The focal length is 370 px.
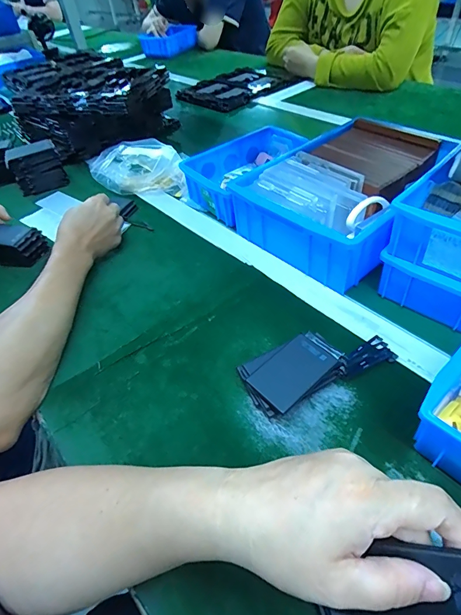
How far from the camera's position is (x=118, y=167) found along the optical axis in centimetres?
68.5

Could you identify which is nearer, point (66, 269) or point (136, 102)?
point (66, 269)

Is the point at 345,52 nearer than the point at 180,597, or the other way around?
the point at 180,597

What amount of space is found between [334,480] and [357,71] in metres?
1.062

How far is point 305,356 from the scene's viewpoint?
346mm

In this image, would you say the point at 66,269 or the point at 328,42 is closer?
the point at 66,269

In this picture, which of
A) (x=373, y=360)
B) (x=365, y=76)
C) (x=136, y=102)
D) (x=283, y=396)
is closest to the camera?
(x=283, y=396)

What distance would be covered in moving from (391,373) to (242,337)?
15.6 centimetres

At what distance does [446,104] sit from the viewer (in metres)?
0.831

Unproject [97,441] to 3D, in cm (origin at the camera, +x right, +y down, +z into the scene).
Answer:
(-12.3, 12.4, 33.9)

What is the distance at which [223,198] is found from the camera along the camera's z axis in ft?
1.730

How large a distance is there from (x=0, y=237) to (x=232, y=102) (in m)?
0.724

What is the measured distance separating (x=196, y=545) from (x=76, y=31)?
215.3cm

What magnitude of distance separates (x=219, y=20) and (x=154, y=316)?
154.9cm

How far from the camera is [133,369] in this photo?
0.387 meters

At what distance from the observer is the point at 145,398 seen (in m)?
0.363

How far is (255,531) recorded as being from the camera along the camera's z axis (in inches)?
7.09

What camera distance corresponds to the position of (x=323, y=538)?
0.545 ft

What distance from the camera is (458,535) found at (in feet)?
0.559

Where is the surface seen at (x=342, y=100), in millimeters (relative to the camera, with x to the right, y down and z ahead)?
(288, -534, 943)

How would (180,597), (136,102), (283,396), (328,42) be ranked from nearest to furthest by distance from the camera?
(180,597)
(283,396)
(136,102)
(328,42)

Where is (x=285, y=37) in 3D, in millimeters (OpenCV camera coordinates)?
(172, -841, 1141)

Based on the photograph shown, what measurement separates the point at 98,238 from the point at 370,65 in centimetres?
84.4
